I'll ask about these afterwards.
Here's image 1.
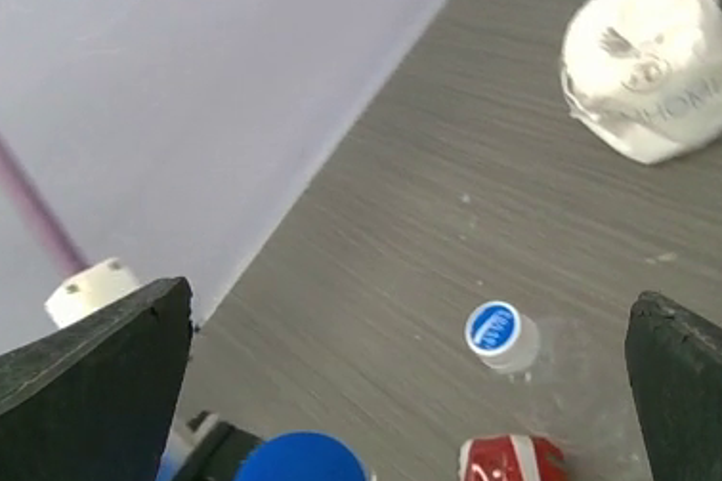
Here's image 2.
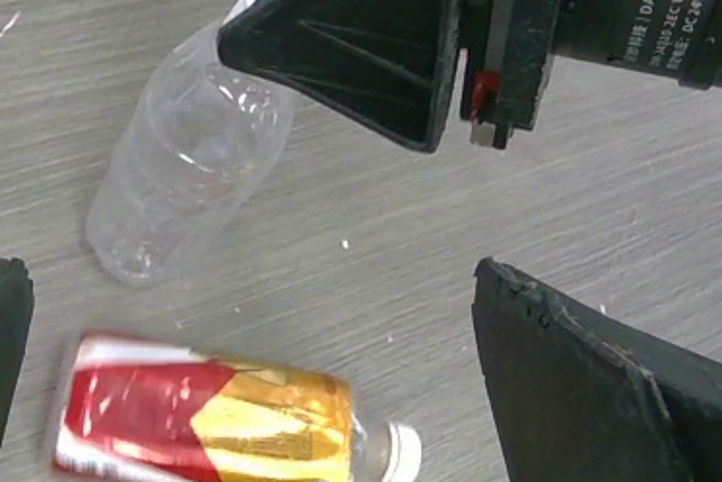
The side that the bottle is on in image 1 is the right.
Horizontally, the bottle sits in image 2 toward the left.
